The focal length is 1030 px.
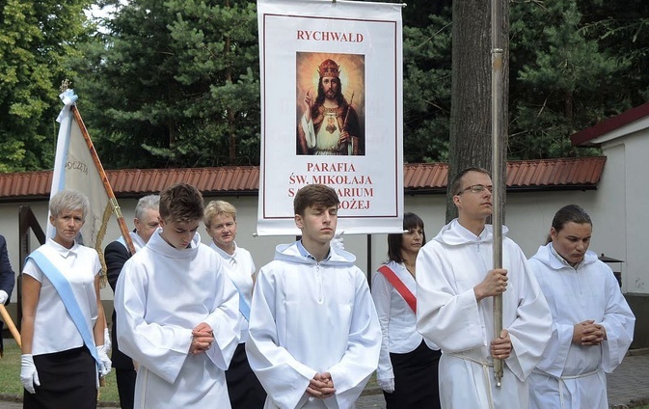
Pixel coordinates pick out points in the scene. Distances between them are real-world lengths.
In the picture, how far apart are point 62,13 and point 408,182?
20.7 meters

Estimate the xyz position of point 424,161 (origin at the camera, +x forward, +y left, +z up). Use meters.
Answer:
(23.03, -2.24, 0.96)

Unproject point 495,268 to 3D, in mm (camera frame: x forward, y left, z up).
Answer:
(5189, -858, -322)

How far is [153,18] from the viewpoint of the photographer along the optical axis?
25.3 meters

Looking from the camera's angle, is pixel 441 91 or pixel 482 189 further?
pixel 441 91

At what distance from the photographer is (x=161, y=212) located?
17.1 feet

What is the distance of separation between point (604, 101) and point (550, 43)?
1.88m

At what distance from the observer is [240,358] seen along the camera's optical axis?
23.1 feet

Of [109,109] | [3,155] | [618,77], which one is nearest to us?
[618,77]

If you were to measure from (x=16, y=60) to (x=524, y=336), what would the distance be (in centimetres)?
2884

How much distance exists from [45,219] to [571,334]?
13.5 metres

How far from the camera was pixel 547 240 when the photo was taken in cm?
661

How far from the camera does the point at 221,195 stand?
17.0m

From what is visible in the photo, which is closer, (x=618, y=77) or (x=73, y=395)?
(x=73, y=395)

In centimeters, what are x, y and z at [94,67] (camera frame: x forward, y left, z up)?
(2631, 589, 352)

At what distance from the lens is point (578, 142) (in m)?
15.7

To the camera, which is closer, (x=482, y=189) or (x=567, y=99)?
(x=482, y=189)

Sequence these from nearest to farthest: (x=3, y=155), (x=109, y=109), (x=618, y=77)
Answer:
1. (x=618, y=77)
2. (x=109, y=109)
3. (x=3, y=155)

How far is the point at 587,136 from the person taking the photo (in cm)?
1548

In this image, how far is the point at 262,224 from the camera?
7.02m

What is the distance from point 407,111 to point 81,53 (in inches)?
461

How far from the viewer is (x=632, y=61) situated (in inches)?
832

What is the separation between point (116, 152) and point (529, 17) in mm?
11938
